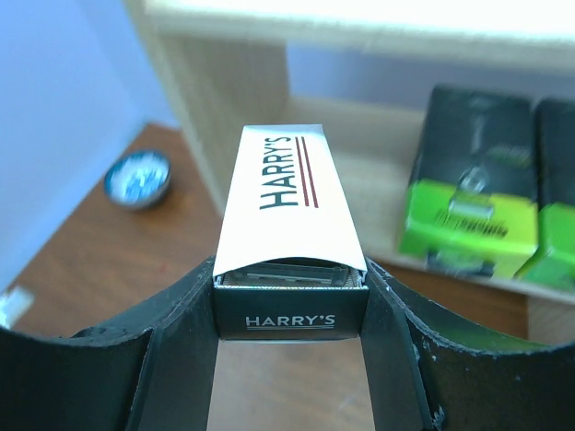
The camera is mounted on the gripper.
Prompt: Say which is more distant from the camera: the surface at 455,41 or the surface at 421,145.
Response: Between the surface at 455,41 and the surface at 421,145, the object deeper in the scene is the surface at 421,145.

Prompt: Taking the surface at 356,298 as the reference, how far behind it is the surface at 454,146 in depth? Round it.
Response: Taking the surface at 356,298 as the reference, the surface at 454,146 is farther away by 21 centimetres.

Prompt: Say whether the surface at 114,279 sits closer to the lens than the surface at 272,48 does.
Response: no

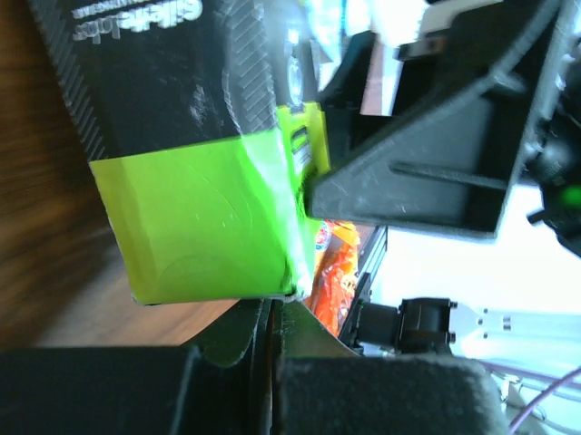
Prompt: Say which is more distant from the camera: the surface at 223,164 or the surface at 319,285.
Response: Between the surface at 223,164 and the surface at 319,285, the object deeper in the scene is the surface at 319,285.

Prompt: Taking the surface at 21,48 as the reference, how far behind it is the surface at 192,313 in depth? Round it.
Response: Taking the surface at 21,48 as the reference, the surface at 192,313 is farther away by 9 centimetres.

Prompt: Say whether the surface at 362,38 sits closer to the lens than the surface at 367,383 does.
Response: no

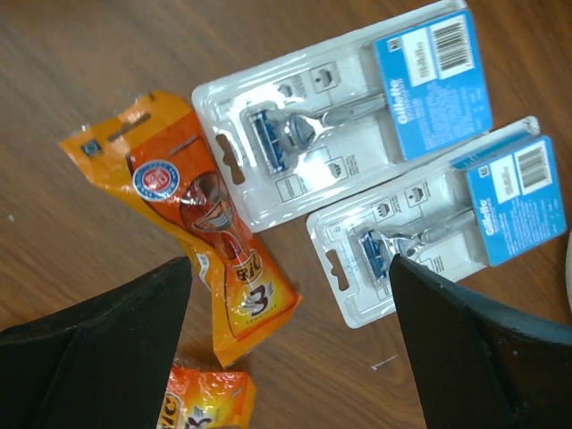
Prompt: Say which is more distant from the camera: the surface at 442,51 or the surface at 419,172.
Response: Between the surface at 442,51 and the surface at 419,172, the object deeper in the scene is the surface at 419,172.

Prompt: Taking the surface at 37,28 as the reference, how far behind it is the surface at 495,20 in depth? Round it.
Response: Taking the surface at 37,28 as the reference, the surface at 495,20 is farther away by 4 centimetres.

Prompt: Say whether the surface at 356,177 sits closer to the lens than the surface at 185,233 does.
Response: no

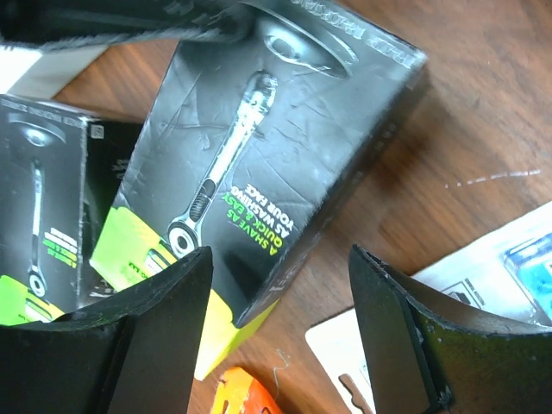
Prompt: Say which is more distant from the camera: the surface at 309,187 or the surface at 488,297.
Response: Between the surface at 309,187 and the surface at 488,297, the object deeper in the scene is the surface at 488,297.

Prompt: Taking the surface at 486,211 as the reference, how far behind it is the surface at 46,124 in depth? Round it.
Response: Taking the surface at 486,211 as the reference, the surface at 46,124 is farther away by 5 centimetres.

Prompt: Say whether the surface at 355,155 sits closer to the lens than the surface at 454,37 does.
Response: yes

